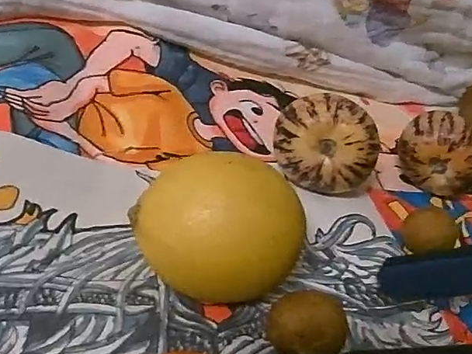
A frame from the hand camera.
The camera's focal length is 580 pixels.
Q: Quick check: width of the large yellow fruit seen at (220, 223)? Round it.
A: 6 centimeters.
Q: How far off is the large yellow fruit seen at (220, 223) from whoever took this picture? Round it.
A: 19 centimeters.
